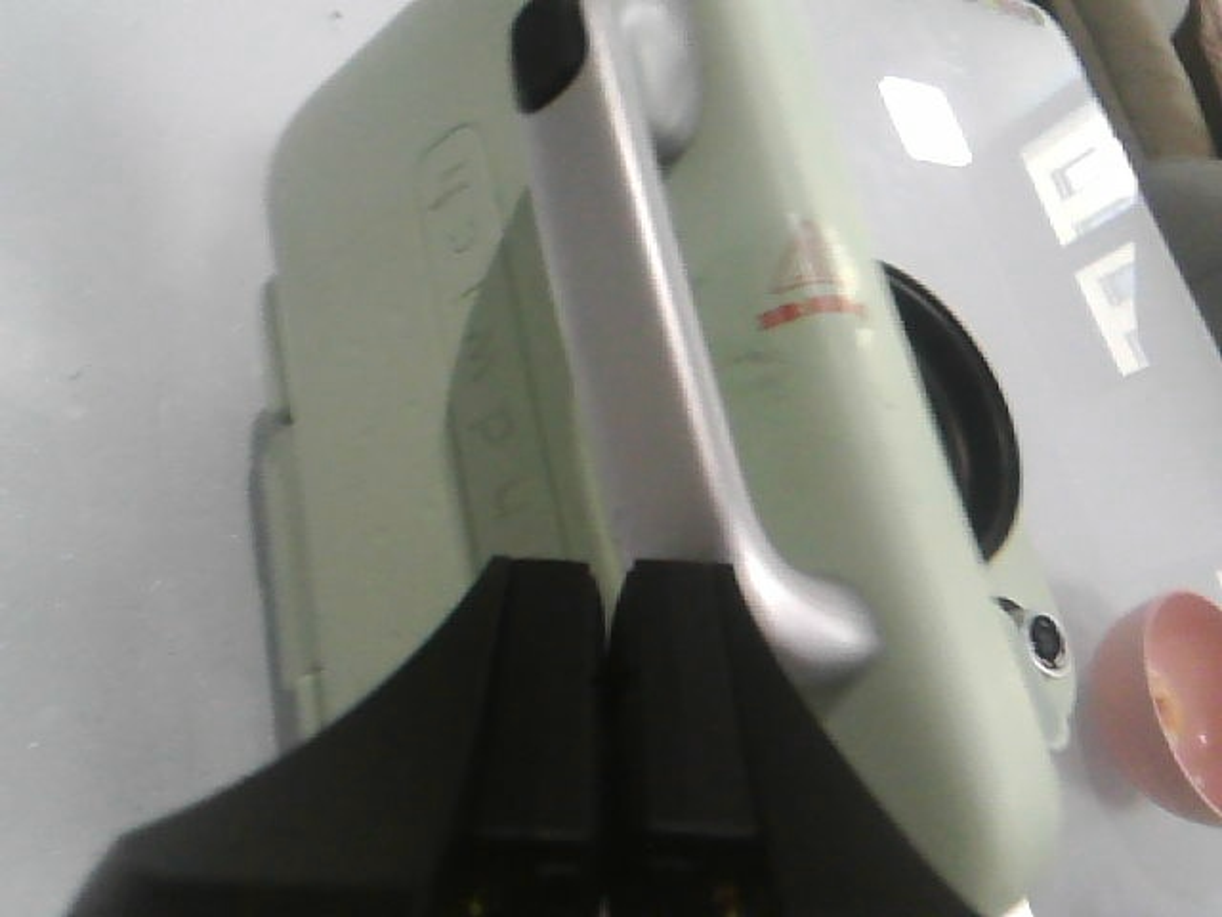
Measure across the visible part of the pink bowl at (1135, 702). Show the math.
Actual span ≈ 11.5 cm
Opposite edges: (1157, 598), (1157, 803)
Span in pixels = 803 - 598 = 205 px
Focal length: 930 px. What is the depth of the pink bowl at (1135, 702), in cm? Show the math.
Depth = focal length * actual span / span in pixels = 930 * 11.5 / 205 = 52.2 cm
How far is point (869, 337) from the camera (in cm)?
17.9
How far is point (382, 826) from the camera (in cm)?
6.7
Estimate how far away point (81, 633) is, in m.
0.307
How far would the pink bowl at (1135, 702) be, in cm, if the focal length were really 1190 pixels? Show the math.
Depth = focal length * actual span / span in pixels = 1190 * 11.5 / 205 = 66.8 cm
